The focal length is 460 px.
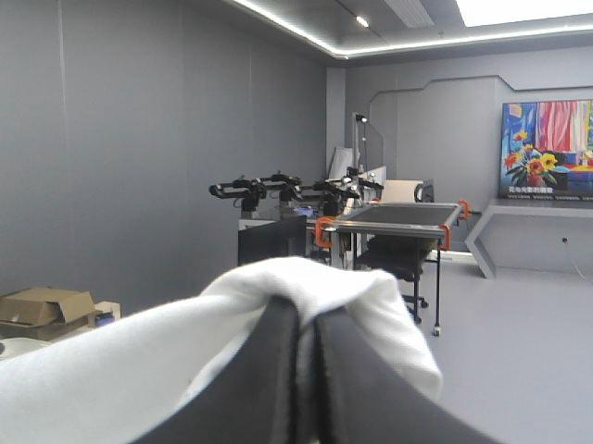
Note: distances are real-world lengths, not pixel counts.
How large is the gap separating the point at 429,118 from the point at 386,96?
1.898 feet

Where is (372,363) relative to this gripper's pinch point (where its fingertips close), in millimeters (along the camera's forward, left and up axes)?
(-40, -12, 3)

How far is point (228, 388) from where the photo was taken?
0.075 metres

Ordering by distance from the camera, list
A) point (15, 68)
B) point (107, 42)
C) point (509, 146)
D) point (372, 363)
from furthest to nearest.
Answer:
point (509, 146)
point (107, 42)
point (15, 68)
point (372, 363)

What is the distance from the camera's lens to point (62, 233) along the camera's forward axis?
8.653 feet

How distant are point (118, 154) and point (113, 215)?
1.323 ft

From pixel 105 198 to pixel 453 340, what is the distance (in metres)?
2.717

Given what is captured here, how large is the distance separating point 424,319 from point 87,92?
3111mm

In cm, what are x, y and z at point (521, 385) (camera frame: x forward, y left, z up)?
(287.5, -140.2, -115.1)

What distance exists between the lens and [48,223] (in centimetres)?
255.6

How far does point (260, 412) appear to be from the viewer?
0.067 meters

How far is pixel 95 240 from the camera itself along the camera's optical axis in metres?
2.850

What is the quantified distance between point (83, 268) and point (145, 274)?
528 millimetres

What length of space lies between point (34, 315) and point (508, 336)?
3.219 m

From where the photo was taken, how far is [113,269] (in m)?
2.989

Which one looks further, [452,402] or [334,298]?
[452,402]

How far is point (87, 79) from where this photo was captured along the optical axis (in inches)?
108.85

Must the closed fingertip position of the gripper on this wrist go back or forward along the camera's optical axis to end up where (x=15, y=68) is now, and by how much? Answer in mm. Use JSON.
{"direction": "forward", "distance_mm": 2251}

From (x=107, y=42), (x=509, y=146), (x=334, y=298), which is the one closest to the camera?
(x=334, y=298)

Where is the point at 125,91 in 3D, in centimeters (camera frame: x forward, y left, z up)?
(303.1, 112.0, 72.2)

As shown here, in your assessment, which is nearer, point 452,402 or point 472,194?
point 452,402

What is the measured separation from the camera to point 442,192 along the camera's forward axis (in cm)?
495.0

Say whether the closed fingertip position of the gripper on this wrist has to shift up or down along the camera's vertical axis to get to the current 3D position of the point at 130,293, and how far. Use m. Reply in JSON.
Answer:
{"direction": "down", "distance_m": 0.602}

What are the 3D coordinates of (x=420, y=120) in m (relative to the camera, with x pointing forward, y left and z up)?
(5.030, -1.363, 0.878)

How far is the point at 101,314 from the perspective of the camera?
2.261 m

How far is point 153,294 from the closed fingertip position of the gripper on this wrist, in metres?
3.437

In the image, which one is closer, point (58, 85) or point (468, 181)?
point (58, 85)
